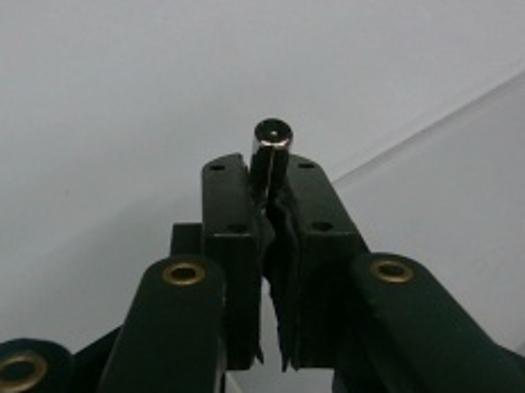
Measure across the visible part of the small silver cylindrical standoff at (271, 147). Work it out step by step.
Actual size ~ 1.7 cm
Edges: (264, 201), (276, 118)
Apparent size = sqrt((276 - 264)**2 + (201 - 118)**2) = 84 px
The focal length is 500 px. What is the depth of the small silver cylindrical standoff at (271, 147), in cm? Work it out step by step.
Distance from the camera = focal length * actual size / apparent size = 500 * 1.7 / 84 = 10.1 cm
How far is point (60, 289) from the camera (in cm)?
13.2
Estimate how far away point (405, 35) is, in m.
0.188
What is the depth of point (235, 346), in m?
0.084
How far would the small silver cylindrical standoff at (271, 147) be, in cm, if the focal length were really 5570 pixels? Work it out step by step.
Distance from the camera = focal length * actual size / apparent size = 5570 * 1.7 / 84 = 112.7 cm
